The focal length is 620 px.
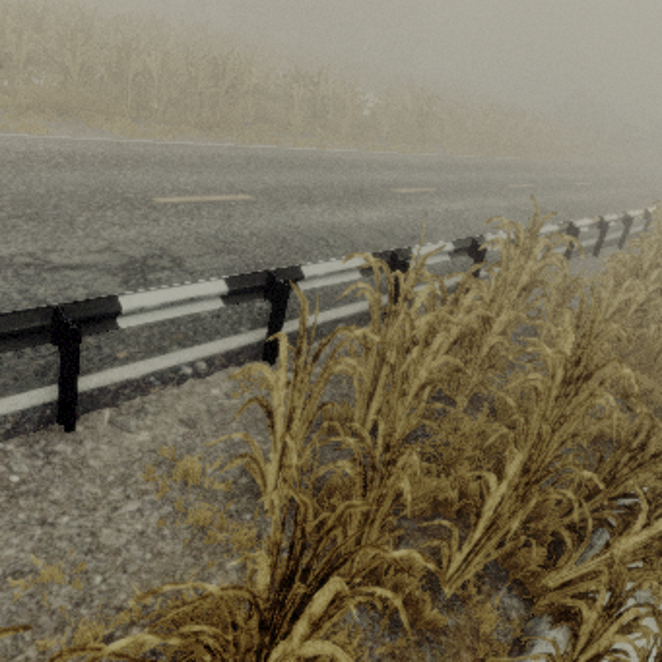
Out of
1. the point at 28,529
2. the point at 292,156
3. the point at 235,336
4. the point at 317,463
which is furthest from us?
the point at 292,156

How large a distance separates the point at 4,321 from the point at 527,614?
4.21m

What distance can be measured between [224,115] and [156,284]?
10785 millimetres

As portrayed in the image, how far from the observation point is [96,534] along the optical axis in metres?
4.33

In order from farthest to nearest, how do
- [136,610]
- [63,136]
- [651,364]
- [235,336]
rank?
[63,136]
[651,364]
[235,336]
[136,610]

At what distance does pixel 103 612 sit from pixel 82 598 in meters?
0.16

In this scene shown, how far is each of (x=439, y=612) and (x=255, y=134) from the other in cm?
1497

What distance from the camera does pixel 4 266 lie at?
22.4 feet

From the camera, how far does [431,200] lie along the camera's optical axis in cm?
1379

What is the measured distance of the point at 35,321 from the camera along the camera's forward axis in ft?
15.8

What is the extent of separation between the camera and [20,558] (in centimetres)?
410

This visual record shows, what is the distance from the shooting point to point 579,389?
15.0 ft

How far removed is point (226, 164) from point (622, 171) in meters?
25.9

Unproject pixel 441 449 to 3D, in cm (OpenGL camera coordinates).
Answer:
(96, -99, -518)

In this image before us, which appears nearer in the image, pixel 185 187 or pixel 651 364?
pixel 651 364

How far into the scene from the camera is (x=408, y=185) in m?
14.7

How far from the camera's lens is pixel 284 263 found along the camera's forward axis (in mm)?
8581

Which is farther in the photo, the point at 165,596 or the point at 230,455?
the point at 230,455

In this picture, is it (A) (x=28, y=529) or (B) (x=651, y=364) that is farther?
(B) (x=651, y=364)
